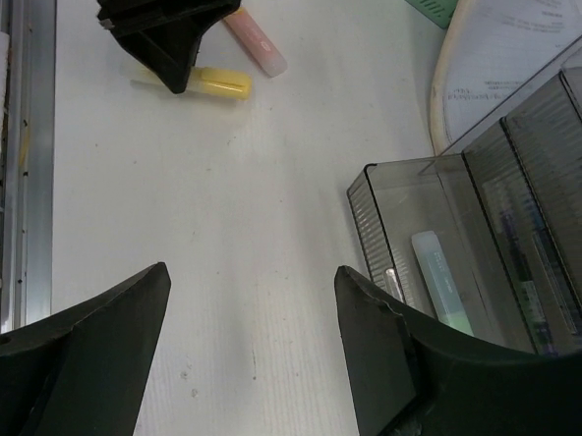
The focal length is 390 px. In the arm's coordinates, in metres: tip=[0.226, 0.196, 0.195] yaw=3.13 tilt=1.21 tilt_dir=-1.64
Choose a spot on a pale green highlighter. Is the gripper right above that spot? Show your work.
Pale green highlighter: at (441, 281)
Going straight down, the gripper lands at: (226, 319)
Offset right in the picture ~ 0.194 m
Offset up in the picture ~ 0.037 m
Picture right, in the arm's axes = (cos(yaw), sin(yaw)) = (cos(3.13), sin(3.13)) = (-1.000, 0.012)
Picture up, in the arm's axes = (-sin(yaw), cos(yaw)) = (-0.012, -1.000)
Move = offset right * picture right + offset up * picture up = 0.194 * (-1.000, 0.012) + 0.037 * (-0.012, -1.000) = (-0.194, -0.035) m
New position = tip + move = (0.226, 0.196) + (-0.194, -0.035) = (0.032, 0.161) m
Distance to move = sqrt((-0.194)**2 + (-0.035)**2) = 0.197 m
Lined up (within 0.02 m)? 0.197 >= 0.02, so no
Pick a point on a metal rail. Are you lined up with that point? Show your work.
Metal rail: at (27, 158)
Going straight down, the gripper lands at: (226, 319)
Offset right in the picture ~ -0.183 m
Offset up in the picture ~ 0.138 m
Picture right, in the arm's axes = (cos(yaw), sin(yaw)) = (cos(3.13), sin(3.13)) = (-1.000, 0.012)
Picture up, in the arm's axes = (-sin(yaw), cos(yaw)) = (-0.012, -1.000)
Move = offset right * picture right + offset up * picture up = -0.183 * (-1.000, 0.012) + 0.138 * (-0.012, -1.000) = (0.181, -0.140) m
New position = tip + move = (0.226, 0.196) + (0.181, -0.140) = (0.407, 0.056) m
Distance to move = sqrt(0.181**2 + (-0.140)**2) = 0.229 m
Lined up (within 0.02 m)? 0.229 >= 0.02, so no
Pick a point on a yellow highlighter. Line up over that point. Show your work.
Yellow highlighter: at (220, 83)
Going straight down, the gripper lands at: (226, 319)
Offset right in the picture ~ -0.015 m
Offset up in the picture ~ 0.210 m
Picture right, in the arm's axes = (cos(yaw), sin(yaw)) = (cos(3.13), sin(3.13)) = (-1.000, 0.012)
Picture up, in the arm's axes = (-sin(yaw), cos(yaw)) = (-0.012, -1.000)
Move = offset right * picture right + offset up * picture up = -0.015 * (-1.000, 0.012) + 0.210 * (-0.012, -1.000) = (0.012, -0.210) m
New position = tip + move = (0.226, 0.196) + (0.012, -0.210) = (0.238, -0.014) m
Distance to move = sqrt(0.012**2 + (-0.210)**2) = 0.210 m
Lined up before moving (within 0.02 m)? 0.210 >= 0.02, so no
